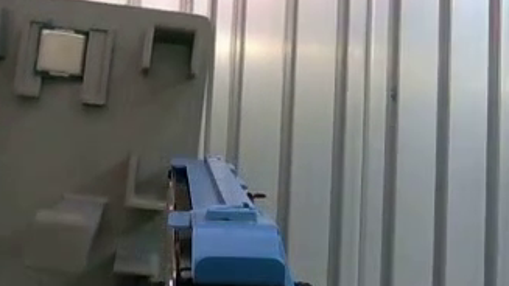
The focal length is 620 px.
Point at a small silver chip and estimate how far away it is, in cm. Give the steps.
Pixel: (58, 52)
Endpoints: (58, 77), (63, 29)
Size in the image = √((63 - 58)² + (77 - 29)²) = 48 px
Real size ≈ 3.5 cm
Distance = focal length × real size / size in the image = 620 × 3.5 / 48 = 45.2 cm
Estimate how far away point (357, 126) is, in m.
0.468
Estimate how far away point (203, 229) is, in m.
0.136
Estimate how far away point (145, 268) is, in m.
0.412
